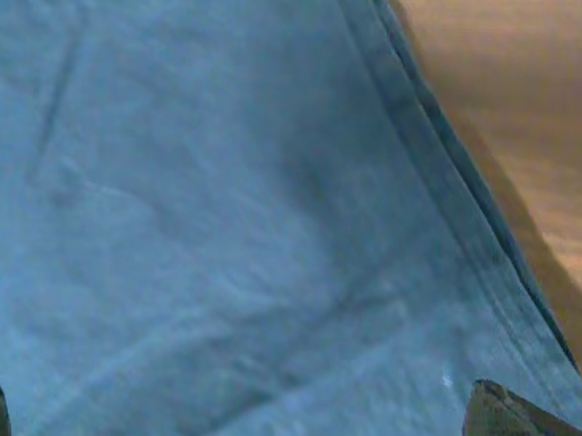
Question: How far ahead, along the approach direction, is the cloth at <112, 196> from the gripper fingers (m)? Number only.
Answer: 0.139

Question: distance left right from fingers to the cloth (m)?
Answer: left by 0.053

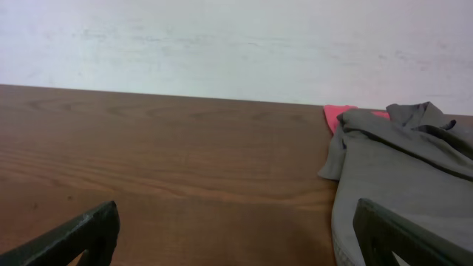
Question: How far ahead, along the approach direction, is the cloth at <400, 162> from the gripper fingers (m)? Number only.
Answer: 0.214

Question: distance left right from fingers to the cloth at <400, 162> (m)?
Answer: right by 0.230

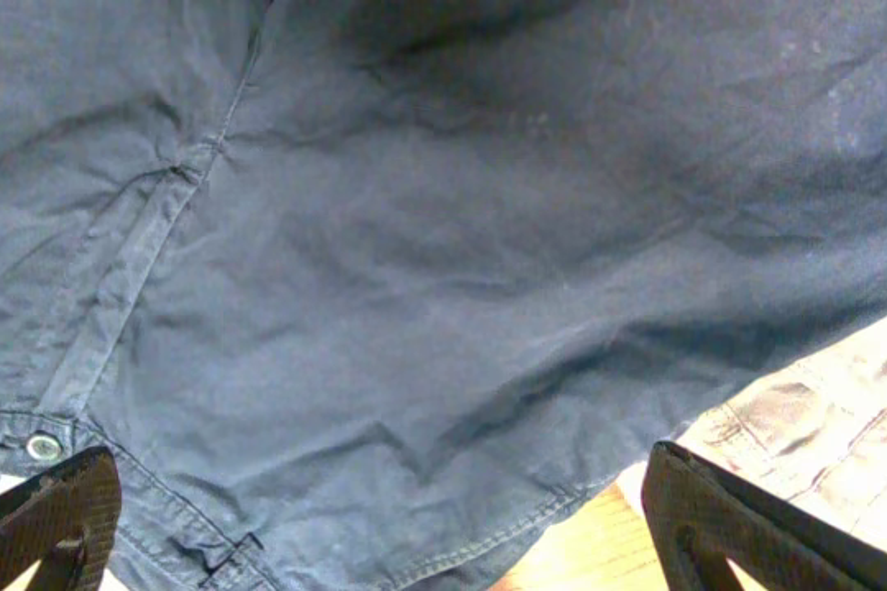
Question: How far ahead, along the approach direction, is the small button from the gripper fingers (m)? Number only.
Answer: 0.135

Question: distance left right from fingers to the small button (m)?
Answer: left by 0.166

